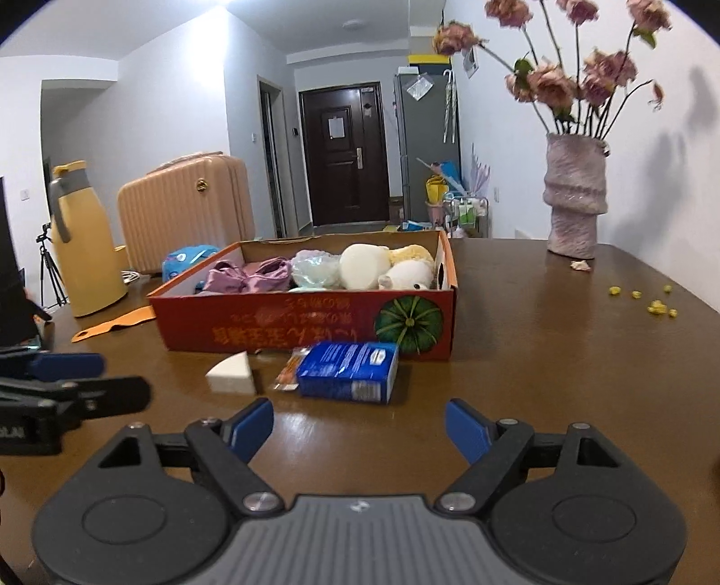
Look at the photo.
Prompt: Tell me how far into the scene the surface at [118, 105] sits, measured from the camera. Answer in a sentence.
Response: From the viewpoint of this photo, the surface at [118, 105] is 2.182 meters away.

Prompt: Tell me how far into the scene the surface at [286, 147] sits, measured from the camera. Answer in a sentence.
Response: From the viewpoint of this photo, the surface at [286, 147] is 3.757 meters away.

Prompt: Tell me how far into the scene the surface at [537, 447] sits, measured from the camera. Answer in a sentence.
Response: From the viewpoint of this photo, the surface at [537, 447] is 0.083 meters away.

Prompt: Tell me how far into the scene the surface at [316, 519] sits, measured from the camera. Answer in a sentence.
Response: From the viewpoint of this photo, the surface at [316, 519] is 0.051 meters away.

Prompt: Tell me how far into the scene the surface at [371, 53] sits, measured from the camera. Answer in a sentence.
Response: From the viewpoint of this photo, the surface at [371, 53] is 3.544 meters away.

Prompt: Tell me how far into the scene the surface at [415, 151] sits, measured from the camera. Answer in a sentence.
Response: From the viewpoint of this photo, the surface at [415, 151] is 2.724 meters away.

